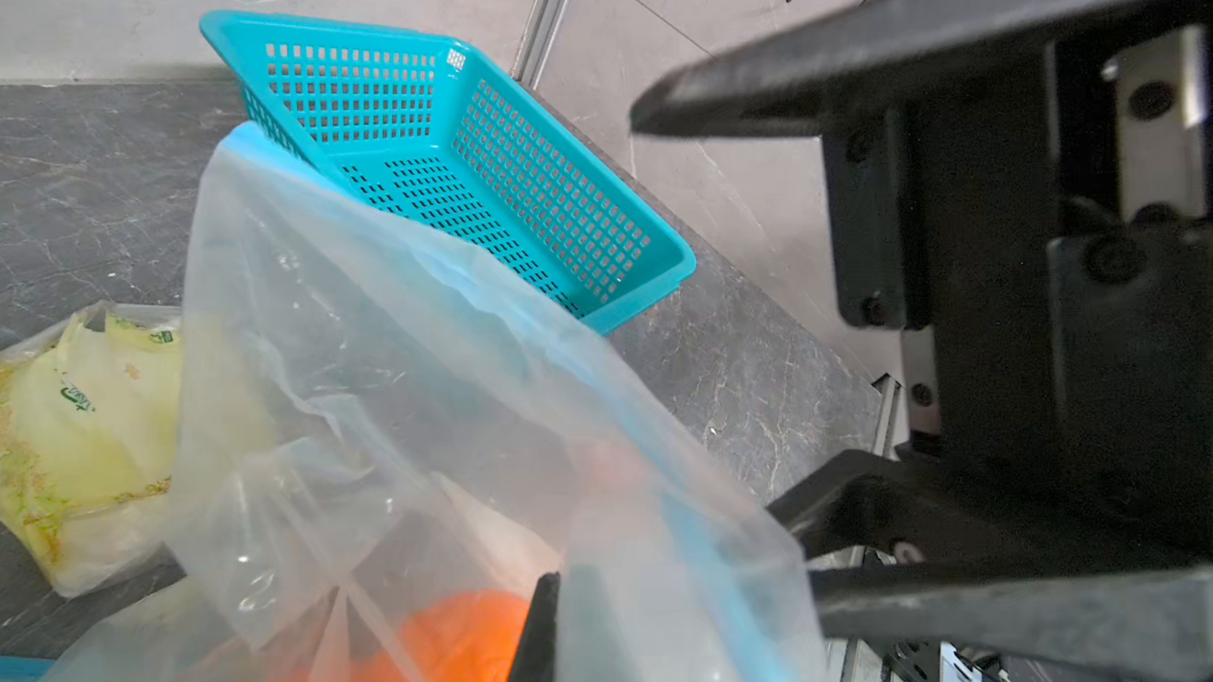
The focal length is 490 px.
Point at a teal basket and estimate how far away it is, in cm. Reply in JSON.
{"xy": [475, 161], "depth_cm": 55.4}
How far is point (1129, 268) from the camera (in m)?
0.076
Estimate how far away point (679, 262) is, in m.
0.431
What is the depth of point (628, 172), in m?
0.833
